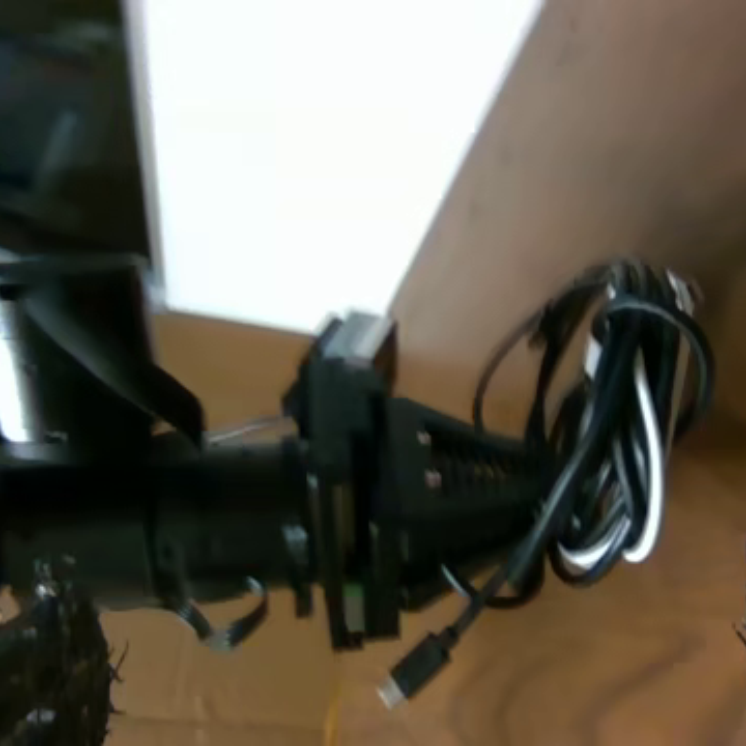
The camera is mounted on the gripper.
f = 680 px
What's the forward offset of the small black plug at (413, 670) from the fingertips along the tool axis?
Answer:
approx. 8.0 cm
